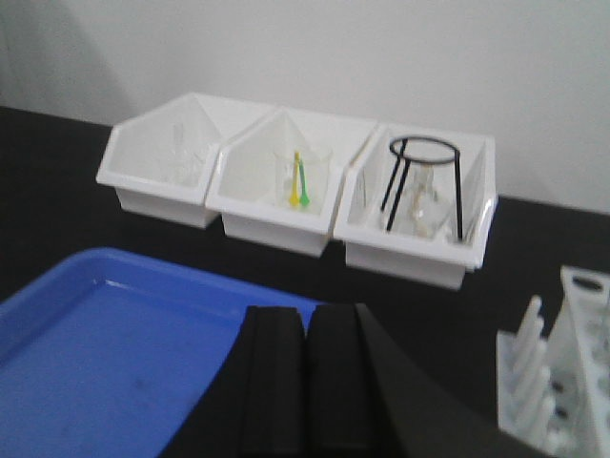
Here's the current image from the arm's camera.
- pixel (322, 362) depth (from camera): 94 mm
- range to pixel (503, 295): 518 mm
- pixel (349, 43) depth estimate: 701 mm
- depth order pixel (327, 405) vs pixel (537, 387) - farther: pixel (537, 387)
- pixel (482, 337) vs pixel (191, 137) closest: pixel (482, 337)
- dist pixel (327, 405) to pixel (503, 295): 488 mm
